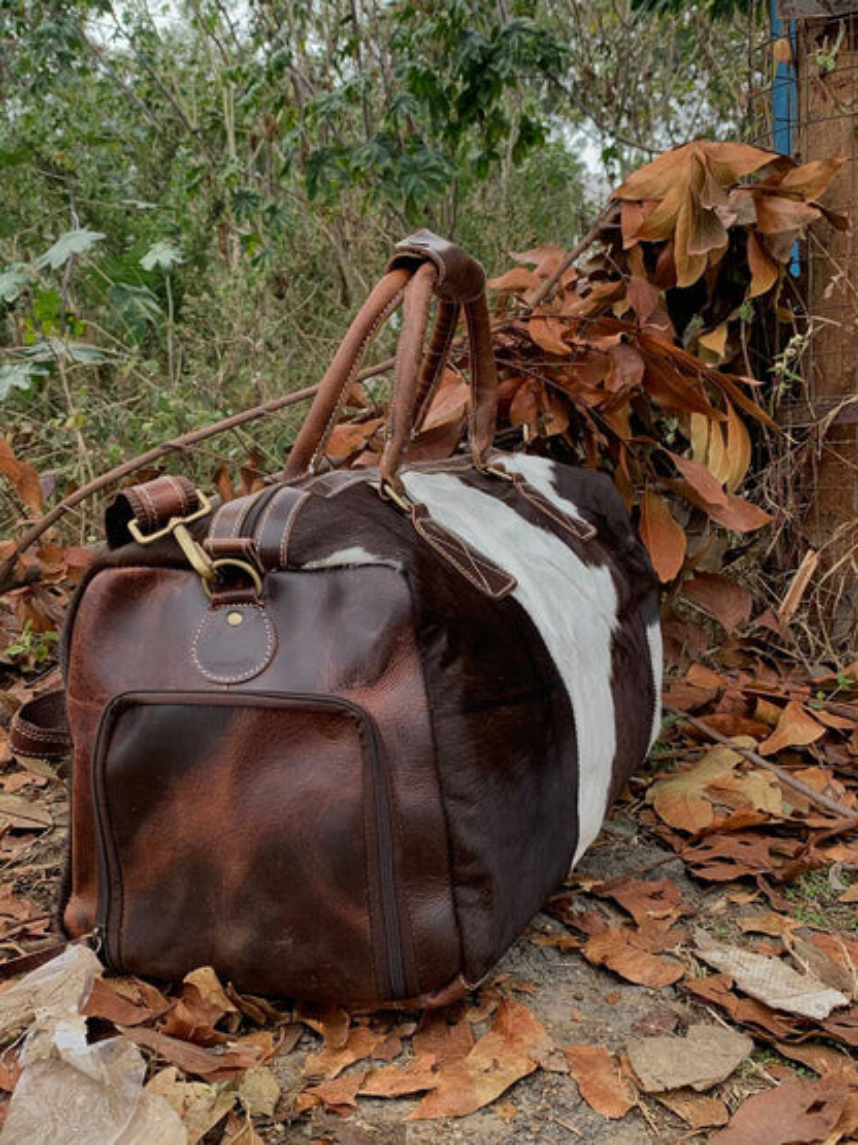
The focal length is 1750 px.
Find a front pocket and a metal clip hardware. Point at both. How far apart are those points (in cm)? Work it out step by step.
Front pocket: at (246, 842), depth ≈ 100.6 cm
Metal clip hardware: at (196, 549), depth ≈ 101.9 cm
Gap in the image plane ≈ 17.1 cm
Depth gap = 101.9 − 100.6 = 1.3 cm
Straight-line distance = √(gap in the image plane² + depth gap²) = √(17.1² + 1.3²) = 17.1 cm
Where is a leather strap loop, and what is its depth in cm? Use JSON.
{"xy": [411, 357], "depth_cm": 109.4}
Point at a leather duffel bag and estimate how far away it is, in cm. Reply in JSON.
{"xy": [355, 696], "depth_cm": 98.9}
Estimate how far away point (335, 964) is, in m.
1.009
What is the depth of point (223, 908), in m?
1.021
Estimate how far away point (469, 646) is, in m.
1.032
